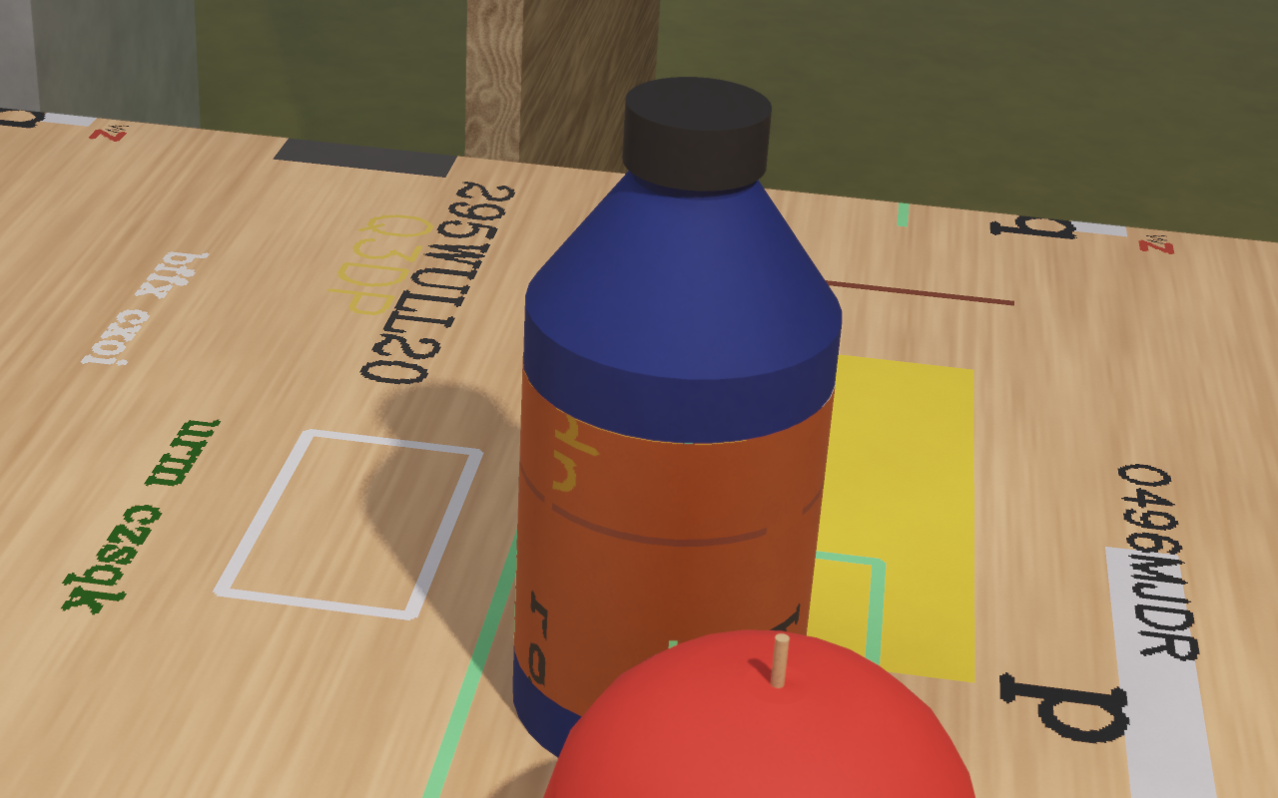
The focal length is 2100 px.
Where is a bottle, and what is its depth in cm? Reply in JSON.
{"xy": [669, 410], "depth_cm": 42.5}
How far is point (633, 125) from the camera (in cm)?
42.4
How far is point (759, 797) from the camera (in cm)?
36.1
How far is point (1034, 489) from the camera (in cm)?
59.5
